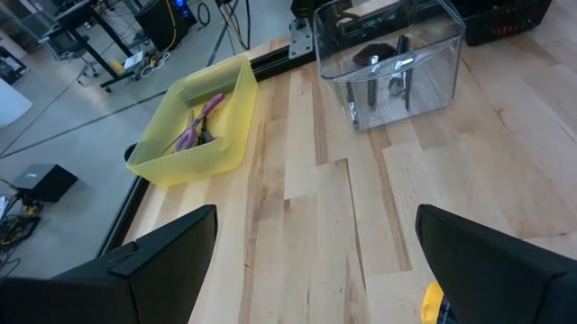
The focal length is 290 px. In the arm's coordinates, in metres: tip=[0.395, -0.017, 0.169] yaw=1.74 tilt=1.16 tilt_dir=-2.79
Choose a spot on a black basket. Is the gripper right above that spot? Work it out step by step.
Black basket: pixel (498, 18)
Going straight down, the gripper lands: below the image
Error right in the image ≈ 0.225 m
Error up in the image ≈ 0.342 m
Image right, in the arm's axes = (cos(yaw), sin(yaw)) = (cos(1.74), sin(1.74)) = (-0.168, 0.986)
Image up, in the arm's axes = (-sin(yaw), cos(yaw)) = (-0.986, -0.168)
Move = error right × image right + error up × image up = 0.225 × (-0.168, 0.986) + 0.342 × (-0.986, -0.168) = (-0.375, 0.164) m
Goal = tip + move = (0.395, -0.017) + (-0.375, 0.164) = (0.020, 0.147) m
Length of the move = √((-0.375)² + 0.164²) = 0.409 m
Lined up (within 0.02 m)? 0.409 ≥ 0.02, so no
